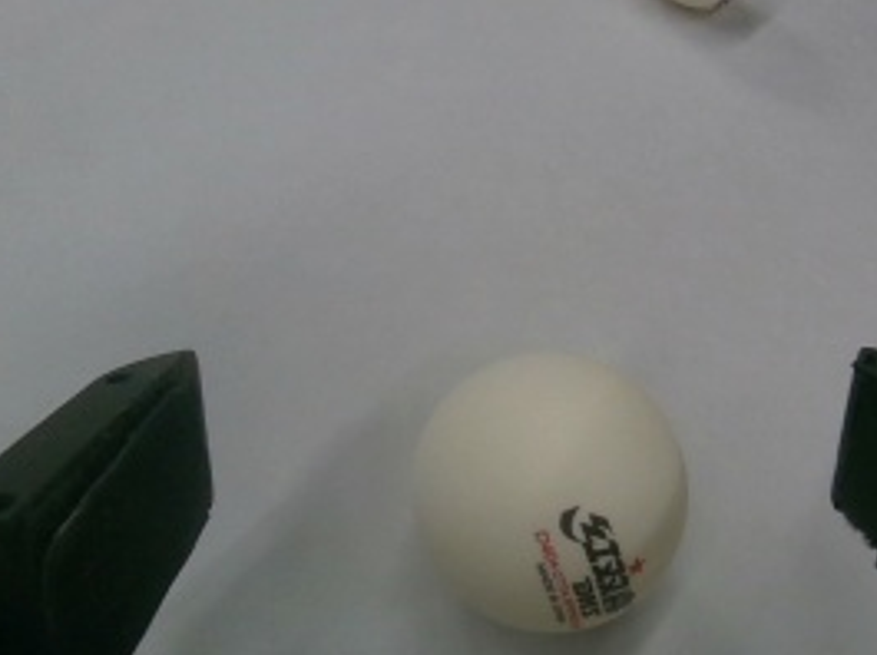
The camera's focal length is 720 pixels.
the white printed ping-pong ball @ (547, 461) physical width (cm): 3.7
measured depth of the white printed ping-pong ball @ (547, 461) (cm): 9.1
